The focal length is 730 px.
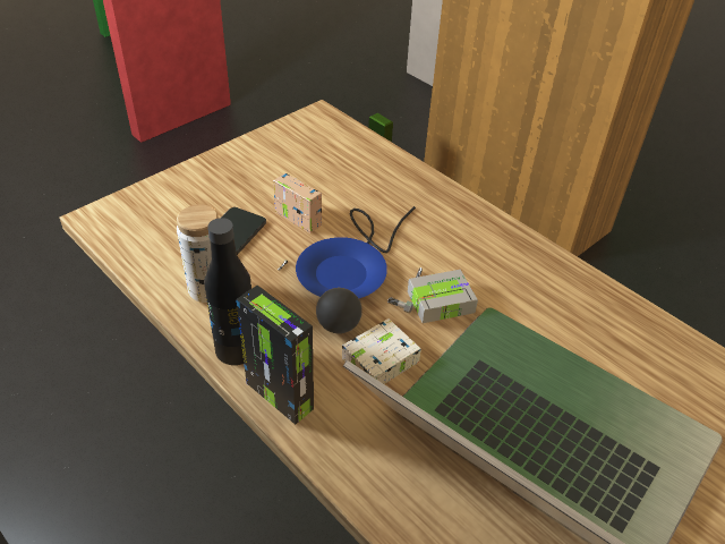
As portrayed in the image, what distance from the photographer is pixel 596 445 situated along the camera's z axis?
3.061 ft

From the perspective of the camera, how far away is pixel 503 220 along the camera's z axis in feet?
4.157

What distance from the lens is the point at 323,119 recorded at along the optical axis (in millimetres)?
1477

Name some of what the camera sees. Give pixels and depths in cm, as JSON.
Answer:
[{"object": "plate", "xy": [341, 266], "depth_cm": 116.3}, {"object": "ball", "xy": [339, 311], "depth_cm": 102.2}, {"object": "box", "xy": [298, 202], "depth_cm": 119.8}]

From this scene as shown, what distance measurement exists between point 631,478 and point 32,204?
7.947ft

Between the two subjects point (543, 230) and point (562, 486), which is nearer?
point (562, 486)

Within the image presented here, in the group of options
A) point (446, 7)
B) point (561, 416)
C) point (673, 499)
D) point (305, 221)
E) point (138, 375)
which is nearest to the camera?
point (673, 499)

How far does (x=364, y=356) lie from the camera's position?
99.8cm

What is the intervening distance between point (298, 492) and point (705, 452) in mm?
1183

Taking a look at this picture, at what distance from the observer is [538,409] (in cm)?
96.8

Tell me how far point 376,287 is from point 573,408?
1.098 ft

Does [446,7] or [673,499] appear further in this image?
[446,7]

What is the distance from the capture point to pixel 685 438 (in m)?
0.947

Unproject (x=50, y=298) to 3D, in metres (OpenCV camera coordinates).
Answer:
(-1.015, 0.087, 2.349)

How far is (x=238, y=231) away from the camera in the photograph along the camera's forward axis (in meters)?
1.209

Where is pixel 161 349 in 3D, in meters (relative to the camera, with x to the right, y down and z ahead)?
(-0.615, 0.237, 2.215)

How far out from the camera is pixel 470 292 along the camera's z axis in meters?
1.096

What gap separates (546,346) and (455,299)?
0.145 metres
